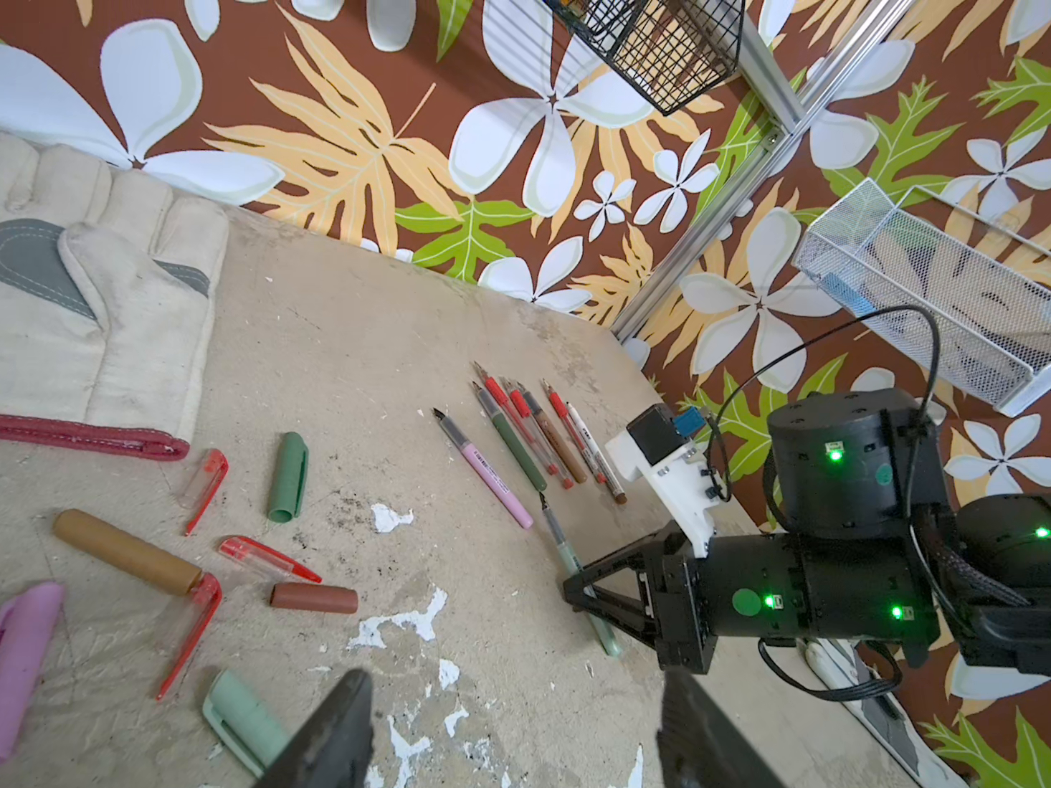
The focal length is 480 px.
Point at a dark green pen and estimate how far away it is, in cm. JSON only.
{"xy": [484, 399], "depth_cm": 46.7}
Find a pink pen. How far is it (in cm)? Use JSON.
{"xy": [479, 464], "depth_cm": 39.4}
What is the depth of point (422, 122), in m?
0.505
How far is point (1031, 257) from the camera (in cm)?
53.3
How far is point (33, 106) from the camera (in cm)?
37.1
